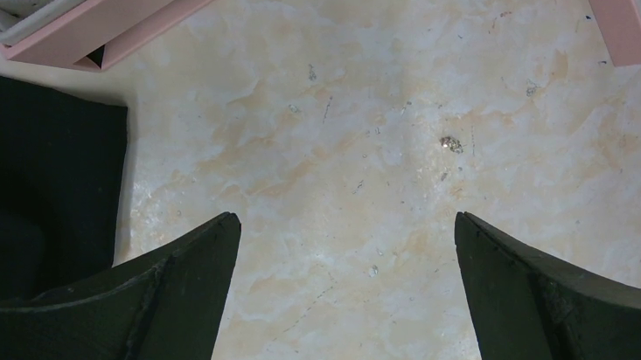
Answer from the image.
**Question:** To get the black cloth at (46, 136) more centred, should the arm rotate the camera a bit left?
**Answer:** Yes.

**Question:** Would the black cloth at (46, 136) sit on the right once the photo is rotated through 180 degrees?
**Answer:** Yes.

